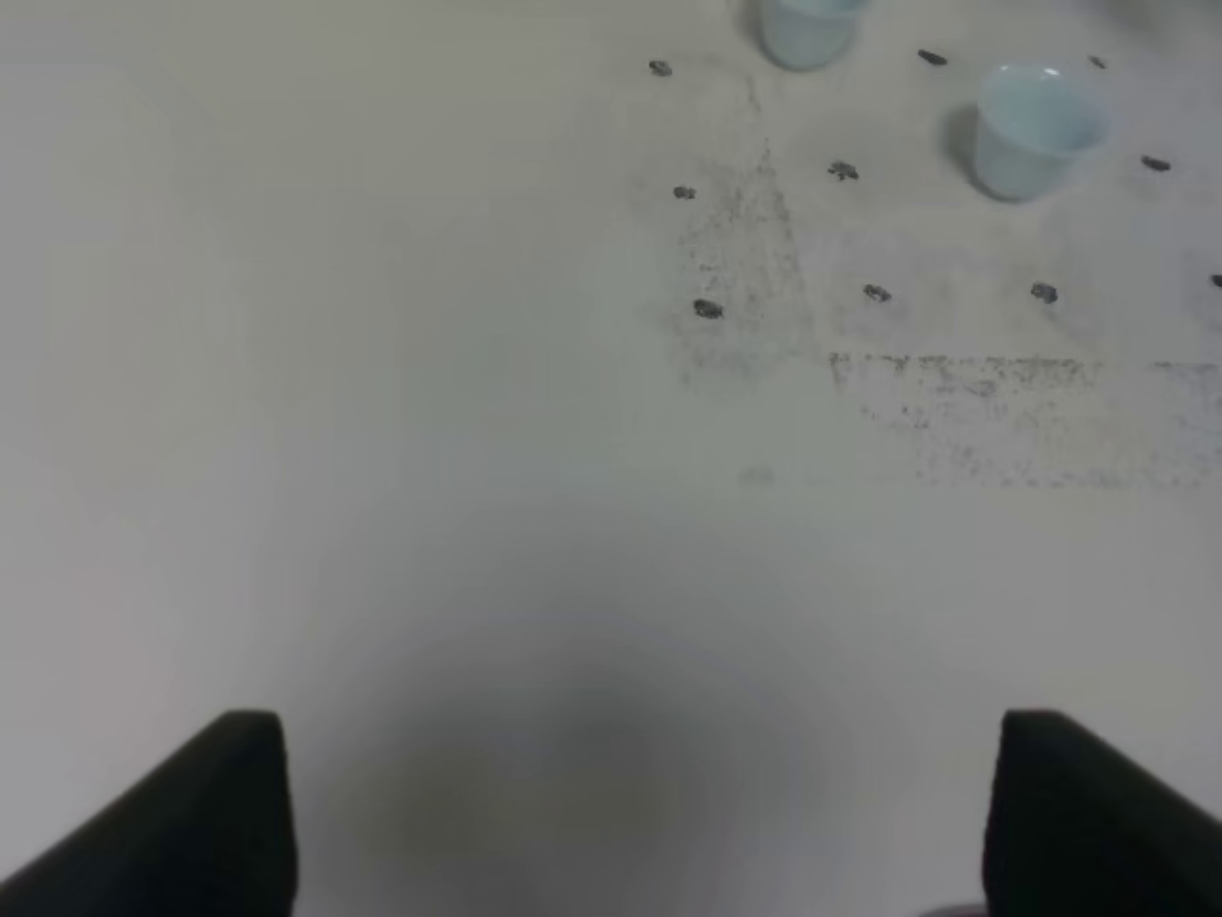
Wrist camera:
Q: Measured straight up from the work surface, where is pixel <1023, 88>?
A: 3 centimetres
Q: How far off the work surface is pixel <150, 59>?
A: 0 centimetres
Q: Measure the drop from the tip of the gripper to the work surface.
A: 22 centimetres
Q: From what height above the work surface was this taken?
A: 34 centimetres
